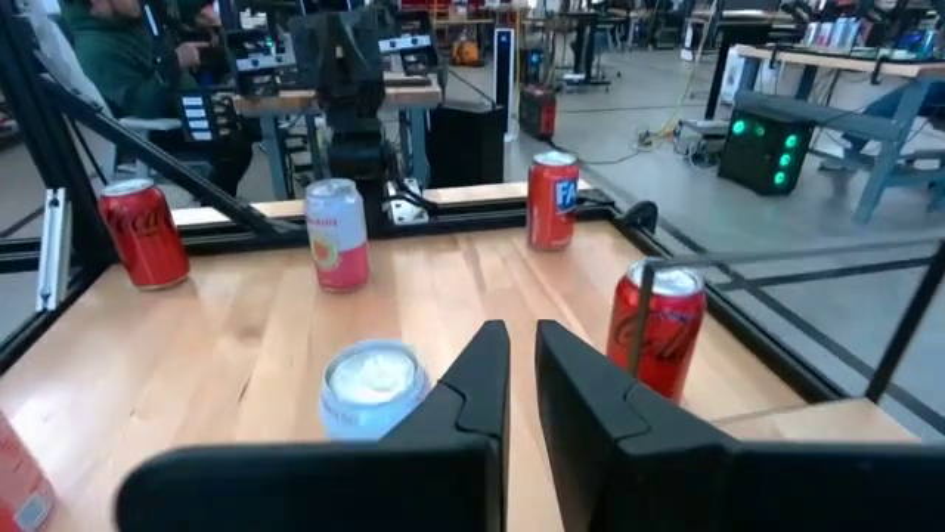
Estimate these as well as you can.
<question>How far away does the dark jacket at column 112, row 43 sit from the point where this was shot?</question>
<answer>It's about 175 centimetres away.</answer>
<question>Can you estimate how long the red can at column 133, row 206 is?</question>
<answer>I'd guess 13 centimetres.</answer>
